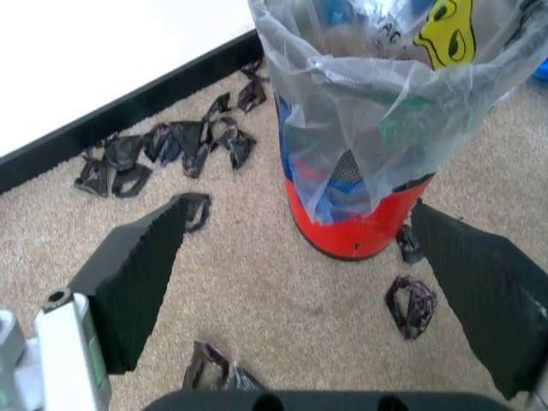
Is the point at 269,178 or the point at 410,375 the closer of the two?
the point at 410,375

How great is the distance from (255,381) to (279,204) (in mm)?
194

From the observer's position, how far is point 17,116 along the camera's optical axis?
0.422 metres

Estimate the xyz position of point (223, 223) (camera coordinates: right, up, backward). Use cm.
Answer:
(-7.6, -1.8, -43.4)

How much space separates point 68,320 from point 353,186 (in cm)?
21.2

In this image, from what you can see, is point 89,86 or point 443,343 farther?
point 89,86

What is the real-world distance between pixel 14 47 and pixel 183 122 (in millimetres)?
234

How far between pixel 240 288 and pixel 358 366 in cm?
17.1

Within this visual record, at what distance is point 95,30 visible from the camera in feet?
1.330

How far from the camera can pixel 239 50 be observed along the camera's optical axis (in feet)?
1.742

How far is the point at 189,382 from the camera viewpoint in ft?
1.142

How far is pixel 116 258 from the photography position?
0.272 feet

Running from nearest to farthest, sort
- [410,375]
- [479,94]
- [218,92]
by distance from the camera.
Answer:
[479,94]
[410,375]
[218,92]

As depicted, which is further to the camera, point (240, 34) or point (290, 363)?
point (240, 34)

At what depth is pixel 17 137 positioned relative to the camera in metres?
0.440

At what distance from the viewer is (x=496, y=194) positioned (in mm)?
426

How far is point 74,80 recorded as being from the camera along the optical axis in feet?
1.416

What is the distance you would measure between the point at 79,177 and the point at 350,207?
18.47 inches

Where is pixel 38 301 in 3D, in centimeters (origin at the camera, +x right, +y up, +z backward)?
(-34.2, -10.2, -40.1)

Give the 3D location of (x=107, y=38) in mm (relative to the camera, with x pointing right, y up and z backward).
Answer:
(-251, 194, -419)

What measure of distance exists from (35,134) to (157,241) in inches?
19.78

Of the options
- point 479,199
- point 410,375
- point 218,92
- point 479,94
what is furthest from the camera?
point 218,92

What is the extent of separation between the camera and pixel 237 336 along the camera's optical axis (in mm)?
368
